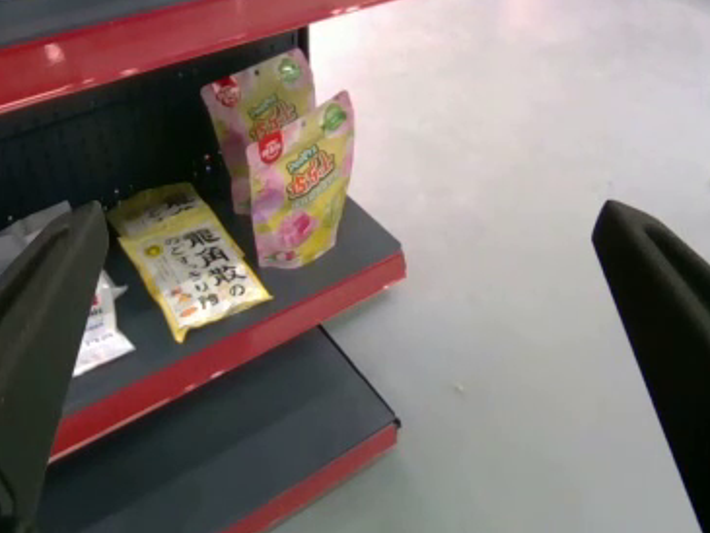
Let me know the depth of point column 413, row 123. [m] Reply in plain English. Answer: Point column 413, row 123 sits 1.963 meters from the camera.
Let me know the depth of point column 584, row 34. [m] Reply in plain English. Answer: Point column 584, row 34 sits 2.368 meters from the camera.
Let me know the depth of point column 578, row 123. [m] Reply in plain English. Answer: Point column 578, row 123 sits 1.988 meters from the camera.
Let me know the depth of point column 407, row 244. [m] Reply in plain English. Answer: Point column 407, row 244 sits 1.599 meters from the camera.
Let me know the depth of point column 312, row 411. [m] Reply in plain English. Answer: Point column 312, row 411 sits 1.161 meters from the camera.
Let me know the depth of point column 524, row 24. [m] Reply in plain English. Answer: Point column 524, row 24 sits 2.409 meters from the camera.
